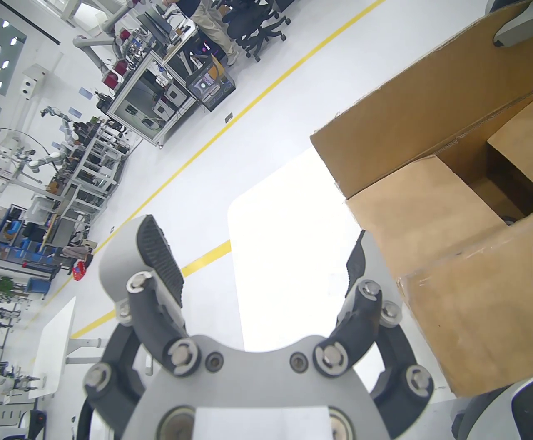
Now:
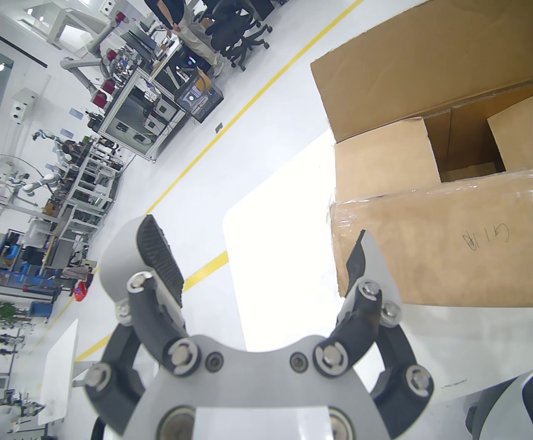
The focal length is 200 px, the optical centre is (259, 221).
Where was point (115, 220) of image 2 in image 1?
[118, 203]
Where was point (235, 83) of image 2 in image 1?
[249, 73]
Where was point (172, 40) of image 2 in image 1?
[188, 25]
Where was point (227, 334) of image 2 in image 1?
[221, 323]
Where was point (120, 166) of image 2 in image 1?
[127, 149]
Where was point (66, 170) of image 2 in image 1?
[72, 149]
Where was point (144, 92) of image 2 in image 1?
[155, 76]
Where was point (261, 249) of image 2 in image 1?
[264, 240]
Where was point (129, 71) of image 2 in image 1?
[142, 53]
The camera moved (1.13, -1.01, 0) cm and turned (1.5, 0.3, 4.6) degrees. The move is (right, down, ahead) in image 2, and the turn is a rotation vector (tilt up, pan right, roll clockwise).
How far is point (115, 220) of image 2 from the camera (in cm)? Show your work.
Match in image 1: (118, 203)
Lens distortion: small
Corrected for the turn = (118, 203) rotated by (-1.5, -0.3, -4.6) degrees = (116, 220)
Parallax in x = 116 − 115 = 1 px, too small to triangulate
Depth by eye ≈ 368.6 cm
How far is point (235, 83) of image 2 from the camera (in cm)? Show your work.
Match in image 1: (249, 73)
Lens distortion: small
Corrected for the turn = (249, 73) rotated by (-1.5, -0.3, -4.6) degrees = (237, 82)
Parallax in x = 237 − 235 = 2 px, too small to triangulate
Depth by eye ≈ 245.2 cm
